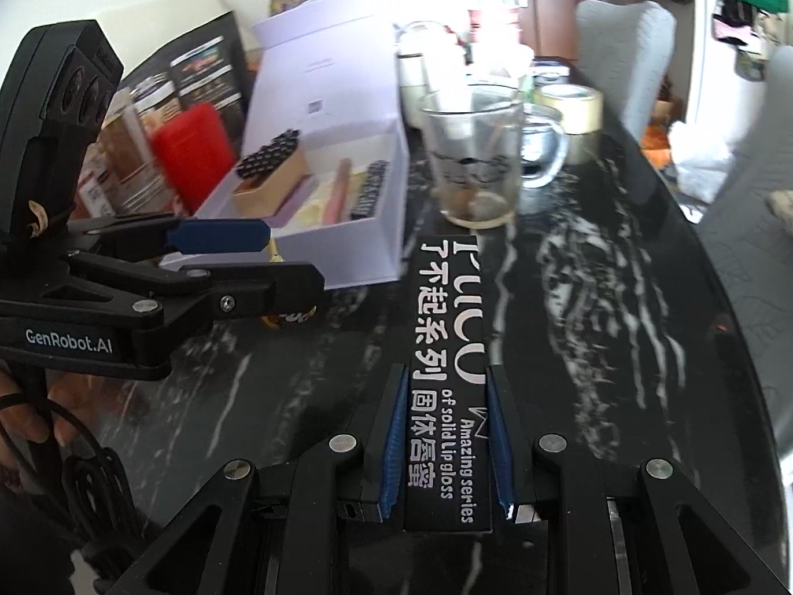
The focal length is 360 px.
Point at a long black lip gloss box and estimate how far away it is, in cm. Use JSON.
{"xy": [447, 349], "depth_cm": 12.0}
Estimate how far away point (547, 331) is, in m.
0.224
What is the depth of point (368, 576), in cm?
12.9
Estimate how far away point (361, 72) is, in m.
0.409
